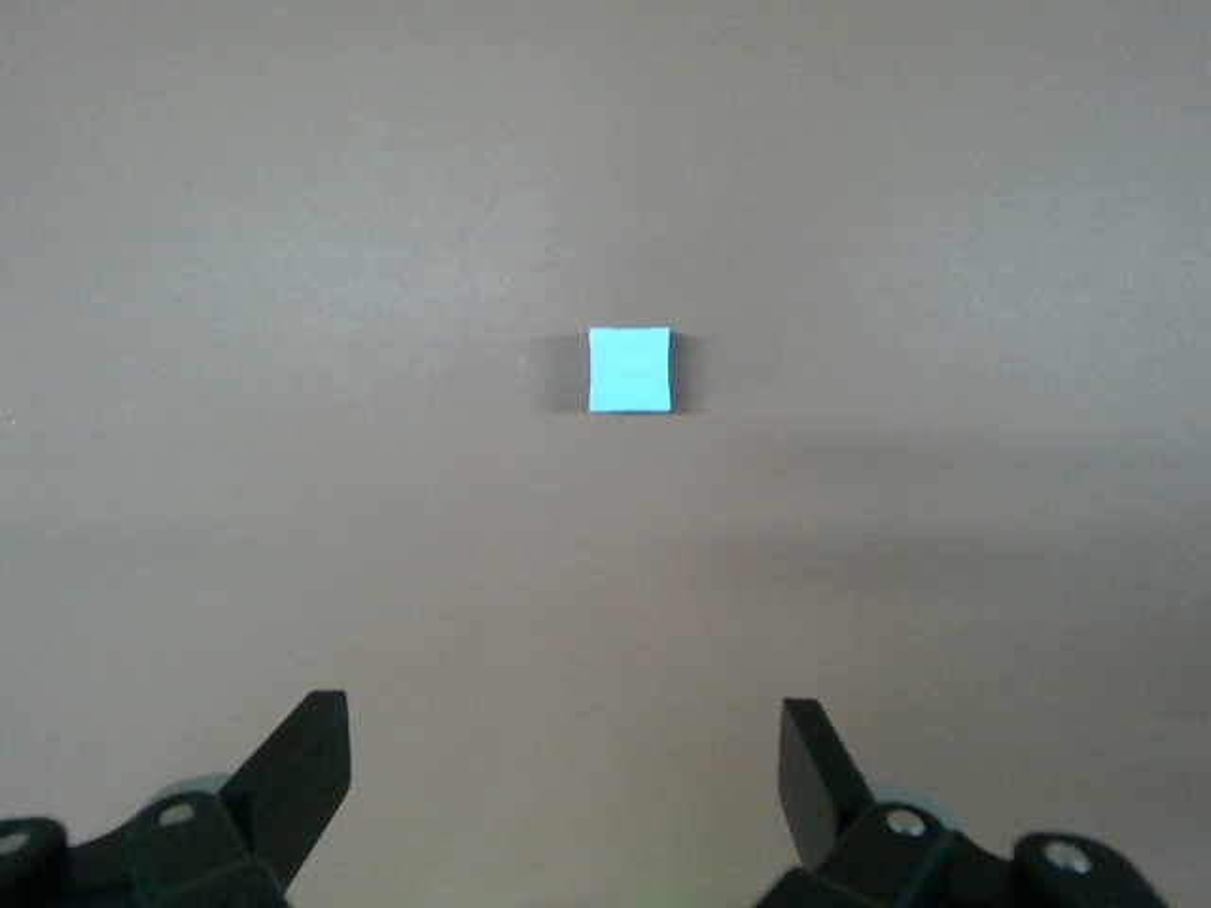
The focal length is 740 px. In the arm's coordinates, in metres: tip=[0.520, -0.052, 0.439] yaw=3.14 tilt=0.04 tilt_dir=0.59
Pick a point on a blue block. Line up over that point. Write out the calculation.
Blue block: pixel (629, 371)
Spot straight below the gripper: (616, 479)
Gap right in the picture ≈ 0.012 m
Gap up in the picture ≈ 0.086 m
Picture right, in the arm's axes = (cos(yaw), sin(yaw)) = (cos(3.14), sin(3.14)) = (-1.000, 0.002)
Picture up, in the arm's axes = (-sin(yaw), cos(yaw)) = (-0.002, -1.000)
Move = gap right * picture right + gap up * picture up = 0.012 * (-1.000, 0.002) + 0.086 * (-0.002, -1.000) = (-0.012, -0.086) m
New position = tip + move = (0.520, -0.052) + (-0.012, -0.086) = (0.508, -0.138) m
Distance to move = sqrt((-0.012)^2 + (-0.086)^2) = 0.087 m
Lined up before the move (within 0.02 m)? 0.087 >= 0.02, so no
